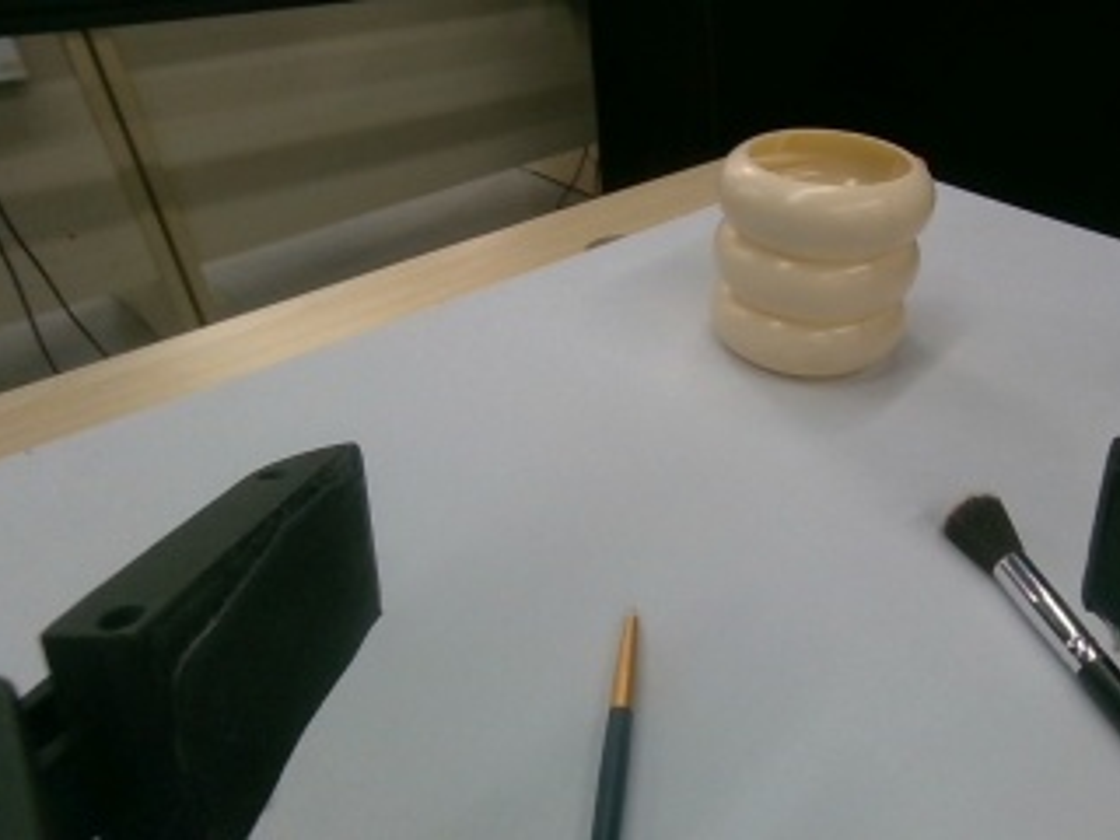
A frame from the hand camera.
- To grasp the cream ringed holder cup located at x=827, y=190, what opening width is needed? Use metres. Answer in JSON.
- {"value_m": 0.097}
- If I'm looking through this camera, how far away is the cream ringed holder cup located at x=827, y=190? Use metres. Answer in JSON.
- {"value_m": 0.329}
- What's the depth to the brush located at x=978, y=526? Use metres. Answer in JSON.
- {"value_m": 0.288}
